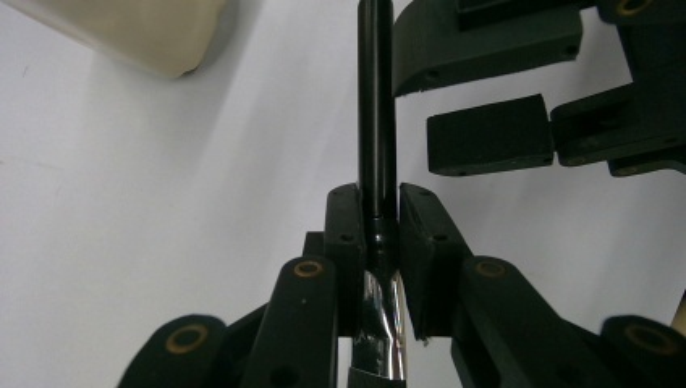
| range to the spot at [20, 249] (millimetres) | 226 |
| the spot at [596, 265] depth (from camera) (millimetres) | 188 |
| the spot at [667, 277] depth (from camera) (millimetres) | 184 |
| camera depth of the spot at [531, 105] (millimetres) | 118 |
| the spot at [49, 33] to the spot at [596, 265] straight line (millimetres) | 360 |
